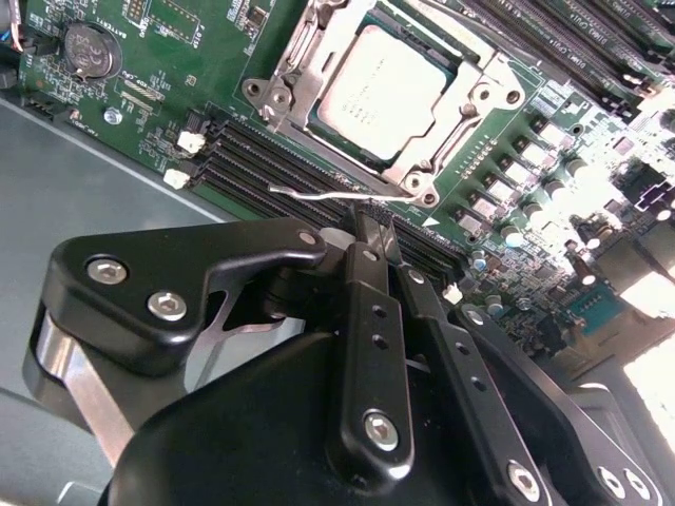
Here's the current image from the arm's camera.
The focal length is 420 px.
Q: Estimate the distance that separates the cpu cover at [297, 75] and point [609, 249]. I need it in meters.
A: about 0.170 m
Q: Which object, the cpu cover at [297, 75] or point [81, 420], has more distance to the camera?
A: the cpu cover at [297, 75]
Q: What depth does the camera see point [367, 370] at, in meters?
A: about 0.074 m
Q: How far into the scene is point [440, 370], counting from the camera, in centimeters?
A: about 8.6 cm
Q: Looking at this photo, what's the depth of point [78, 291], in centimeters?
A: about 6.6 cm
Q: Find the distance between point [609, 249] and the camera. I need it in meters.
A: about 0.204 m
